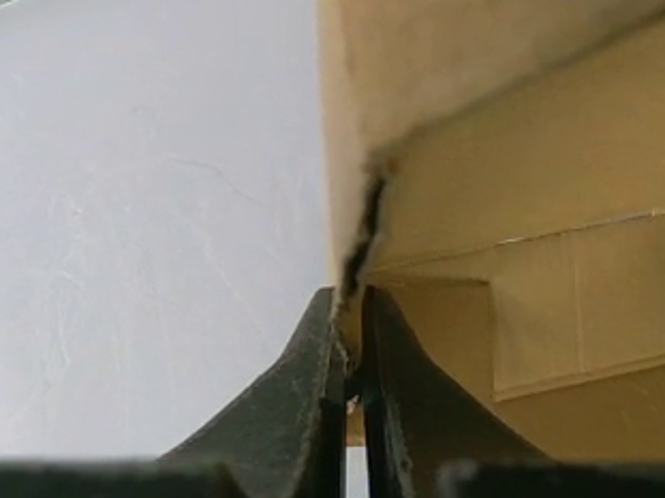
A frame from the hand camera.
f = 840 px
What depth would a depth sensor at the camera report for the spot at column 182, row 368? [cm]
approx. 67.3 cm
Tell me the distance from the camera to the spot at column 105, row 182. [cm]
approx. 69.5 cm
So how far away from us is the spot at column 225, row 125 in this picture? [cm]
approx. 70.8 cm
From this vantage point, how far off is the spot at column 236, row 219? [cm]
approx. 69.5 cm
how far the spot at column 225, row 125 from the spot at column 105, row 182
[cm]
approx. 10.9 cm
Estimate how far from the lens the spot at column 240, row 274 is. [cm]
approx. 68.8 cm
